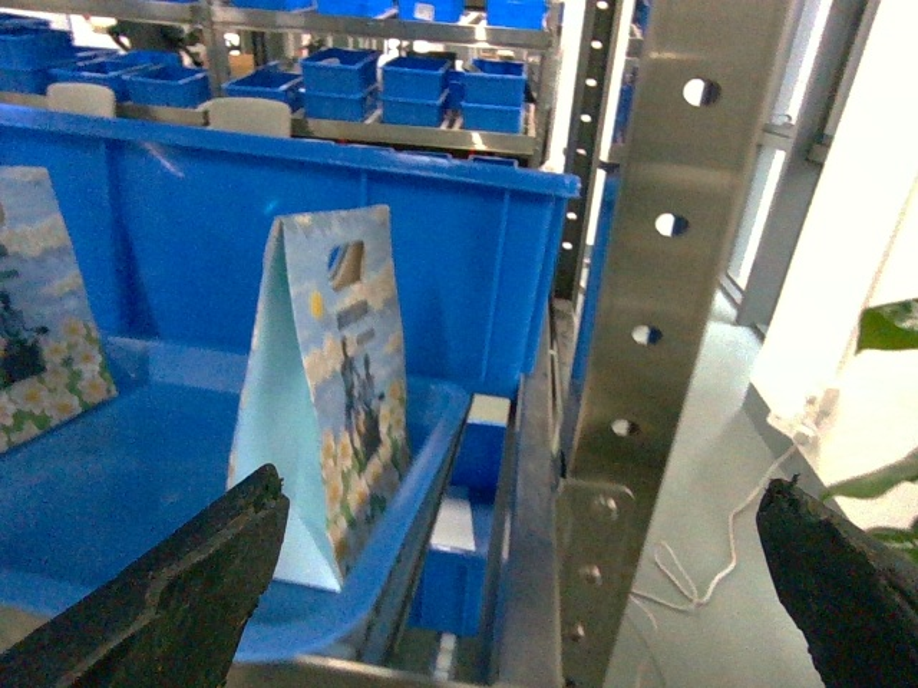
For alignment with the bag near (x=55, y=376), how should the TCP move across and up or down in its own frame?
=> left 268 millimetres / down 116 millimetres
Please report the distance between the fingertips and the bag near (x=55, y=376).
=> 364 millimetres
